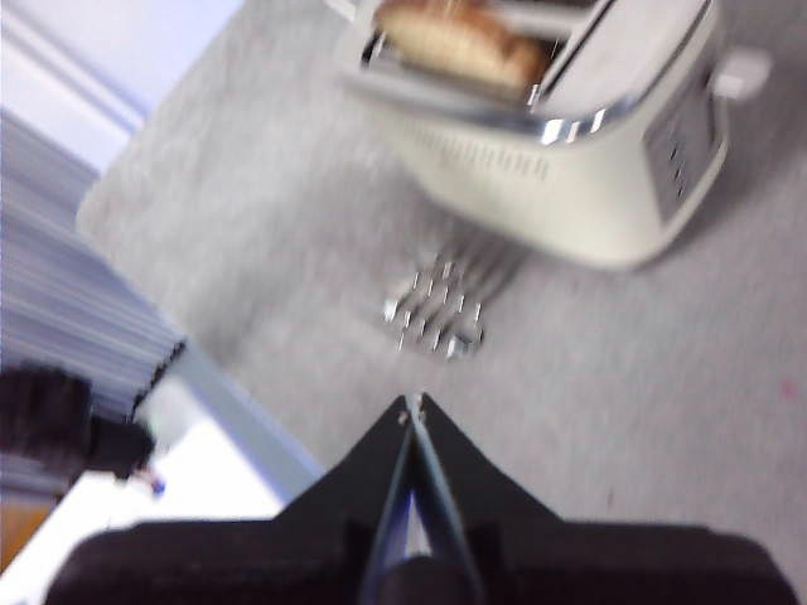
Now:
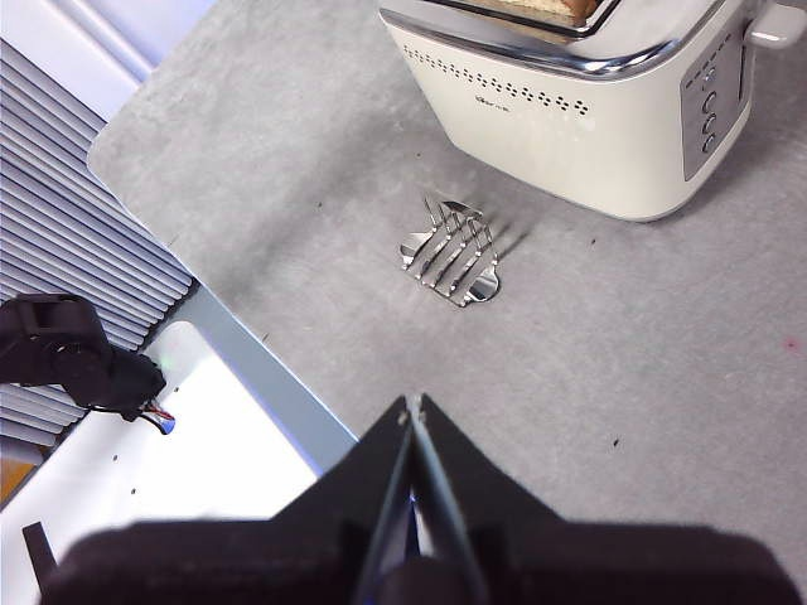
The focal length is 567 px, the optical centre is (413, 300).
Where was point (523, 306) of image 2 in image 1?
[509, 357]
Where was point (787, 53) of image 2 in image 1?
[760, 83]
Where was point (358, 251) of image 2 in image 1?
[342, 305]
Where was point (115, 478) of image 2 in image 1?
hidden
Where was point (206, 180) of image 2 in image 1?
[191, 237]
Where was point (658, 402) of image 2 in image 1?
[652, 456]
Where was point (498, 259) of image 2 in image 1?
[482, 308]
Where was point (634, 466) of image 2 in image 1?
hidden
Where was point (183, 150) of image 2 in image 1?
[168, 208]
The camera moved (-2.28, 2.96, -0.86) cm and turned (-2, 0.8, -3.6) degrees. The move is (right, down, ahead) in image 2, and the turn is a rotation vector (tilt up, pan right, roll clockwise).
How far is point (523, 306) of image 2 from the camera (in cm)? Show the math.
Match in image 1: (509, 357)
Lens distortion: small
Without the rotation = (509, 357) rotated by (2, -0.8, 3.6) degrees = (497, 343)
Disparity in y = 343 − 306 = 37 px
Pixels from centre = 343 − 300 = 43 px
Depth = (focal length × move down − pixels from centre × move ahead) / disparity = (567 × 2.96 − 43 × (-0.86)) / 37 = (1678.32 − (-36.98)) / 37 = 1715.3 / 37 = 46.4 cm
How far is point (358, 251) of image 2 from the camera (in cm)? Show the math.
Match in image 1: (342, 305)
Lens distortion: small
Without the rotation = (342, 305) rotated by (2, -0.8, 3.6) degrees = (334, 280)
Disparity in y = 280 − 251 = 29 px
Pixels from centre = 280 − 300 = -20 px
Depth = (focal length × move down − pixels from centre × move ahead) / disparity = (567 × 2.96 − (-20) × (-0.86)) / 29 = (1678.32 − 17.2) / 29 = 1661.12 / 29 = 57.3 cm
